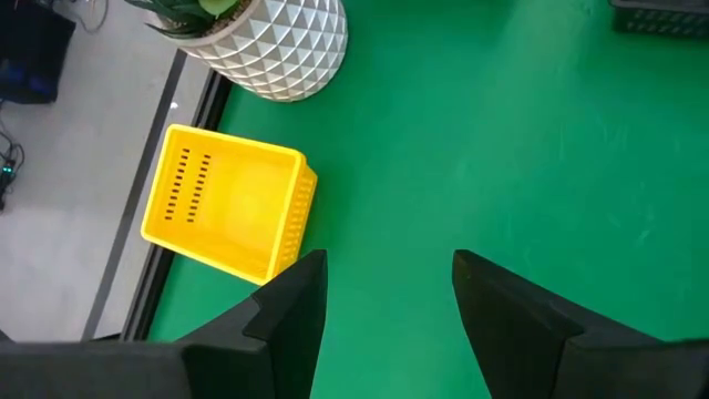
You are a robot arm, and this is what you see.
I want to know how far pixel (413, 207) is from the yellow basket at (227, 211). Tell me briefly.
approx 19.6 cm
I want to know how far pixel (558, 321) is from pixel (351, 313). Tell me briefly.
approx 28.4 cm
I want to know how far pixel (565, 310) is from pixel (196, 157). Tell me briefly.
approx 37.5 cm
I want to know how far pixel (27, 375) is from pixel (606, 132). Tell me briefly.
approx 33.2 cm
